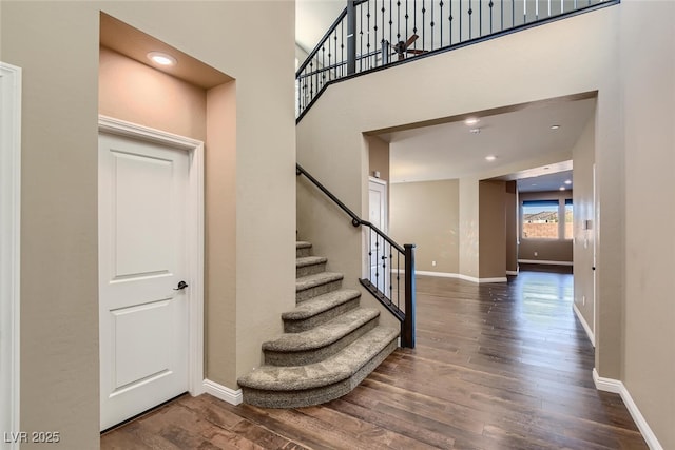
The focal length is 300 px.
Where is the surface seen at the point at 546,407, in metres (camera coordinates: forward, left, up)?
(2.28, -1.61, -1.40)

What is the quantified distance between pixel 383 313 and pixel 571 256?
34.2 feet

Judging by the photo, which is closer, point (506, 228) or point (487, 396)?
point (487, 396)

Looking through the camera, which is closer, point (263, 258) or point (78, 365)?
point (78, 365)

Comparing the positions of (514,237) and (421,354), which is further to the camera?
(514,237)

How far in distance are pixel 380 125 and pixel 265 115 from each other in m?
1.52

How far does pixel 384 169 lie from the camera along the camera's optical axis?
489 centimetres

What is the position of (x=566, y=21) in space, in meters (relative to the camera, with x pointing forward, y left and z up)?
(2.68, -2.07, 1.84)

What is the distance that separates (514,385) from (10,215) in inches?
139

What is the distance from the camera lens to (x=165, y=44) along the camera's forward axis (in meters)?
1.87

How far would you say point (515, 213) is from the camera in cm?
895

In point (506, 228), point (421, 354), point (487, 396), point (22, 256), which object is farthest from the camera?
point (506, 228)

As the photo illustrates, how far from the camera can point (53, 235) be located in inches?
55.0

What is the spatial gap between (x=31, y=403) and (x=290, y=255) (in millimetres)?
1836

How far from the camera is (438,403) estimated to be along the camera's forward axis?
2.32 metres

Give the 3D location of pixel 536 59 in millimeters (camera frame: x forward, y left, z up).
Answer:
(2779, -1863, 1552)

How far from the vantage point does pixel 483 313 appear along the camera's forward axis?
189 inches

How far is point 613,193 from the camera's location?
96.5 inches

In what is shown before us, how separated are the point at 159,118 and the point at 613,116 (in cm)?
361

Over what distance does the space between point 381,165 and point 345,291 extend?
222 centimetres

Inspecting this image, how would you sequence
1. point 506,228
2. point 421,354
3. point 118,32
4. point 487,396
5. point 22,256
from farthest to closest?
point 506,228
point 421,354
point 487,396
point 118,32
point 22,256

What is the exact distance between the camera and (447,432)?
6.54ft

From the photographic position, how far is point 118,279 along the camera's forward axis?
2021mm
